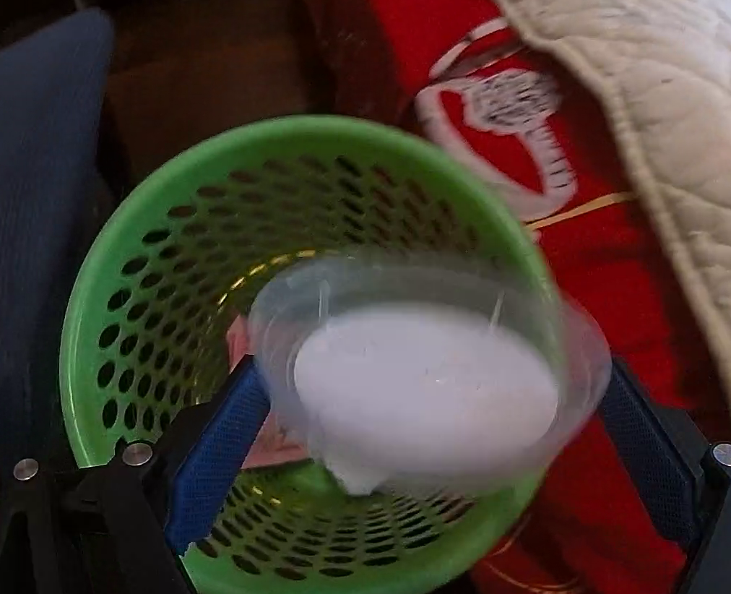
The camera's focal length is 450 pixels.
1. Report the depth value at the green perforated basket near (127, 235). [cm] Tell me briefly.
Roughly 23.8 centimetres from the viewpoint.
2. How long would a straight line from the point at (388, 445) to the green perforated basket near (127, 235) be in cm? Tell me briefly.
Just about 20.7 centimetres.
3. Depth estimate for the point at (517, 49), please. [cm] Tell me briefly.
I'd estimate 26.9 centimetres.
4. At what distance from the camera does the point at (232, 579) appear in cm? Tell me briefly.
It's roughly 17.6 centimetres from the lens.
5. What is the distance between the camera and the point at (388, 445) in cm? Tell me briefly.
The camera is 11.2 centimetres from the point at (388, 445).
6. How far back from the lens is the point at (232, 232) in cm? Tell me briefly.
Looks like 30.9 centimetres.
